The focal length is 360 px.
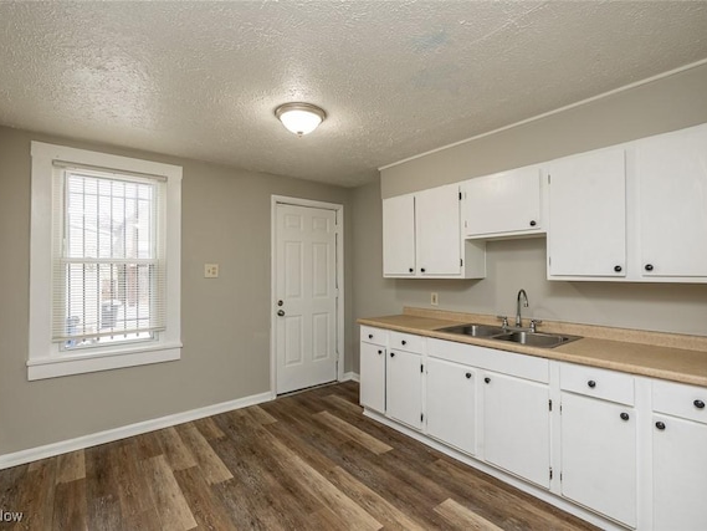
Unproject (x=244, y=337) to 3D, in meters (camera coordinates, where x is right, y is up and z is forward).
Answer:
(-1.10, -0.73, 3.62)

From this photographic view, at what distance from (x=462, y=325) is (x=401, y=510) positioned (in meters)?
1.47

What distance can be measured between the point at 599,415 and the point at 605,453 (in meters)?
0.18

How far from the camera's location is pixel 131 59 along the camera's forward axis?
69.0 inches

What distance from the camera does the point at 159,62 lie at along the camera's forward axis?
1.79 meters

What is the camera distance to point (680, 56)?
1792 millimetres

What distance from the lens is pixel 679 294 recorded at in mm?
2031

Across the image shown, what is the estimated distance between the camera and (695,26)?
1.58 m

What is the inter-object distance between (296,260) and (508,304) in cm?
224

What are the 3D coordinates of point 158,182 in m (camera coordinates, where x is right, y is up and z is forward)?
(-1.72, 0.74, 3.16)

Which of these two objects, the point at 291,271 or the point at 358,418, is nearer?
the point at 358,418

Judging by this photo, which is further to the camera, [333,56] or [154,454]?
[154,454]

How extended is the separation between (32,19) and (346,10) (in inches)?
51.1

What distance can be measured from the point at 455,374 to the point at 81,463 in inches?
107

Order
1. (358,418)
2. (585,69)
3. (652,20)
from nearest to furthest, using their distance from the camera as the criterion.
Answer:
(652,20) → (585,69) → (358,418)

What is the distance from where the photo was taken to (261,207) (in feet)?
12.3

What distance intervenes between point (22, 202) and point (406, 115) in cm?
279

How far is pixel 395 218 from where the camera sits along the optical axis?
11.1ft

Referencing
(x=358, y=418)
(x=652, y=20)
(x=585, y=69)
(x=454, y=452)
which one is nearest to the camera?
(x=652, y=20)

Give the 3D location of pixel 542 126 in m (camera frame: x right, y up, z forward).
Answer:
(1.27, 0.94, 2.43)

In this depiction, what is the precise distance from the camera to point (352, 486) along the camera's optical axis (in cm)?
225

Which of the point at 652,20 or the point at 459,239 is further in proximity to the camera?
the point at 459,239

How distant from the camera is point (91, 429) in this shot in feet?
9.18
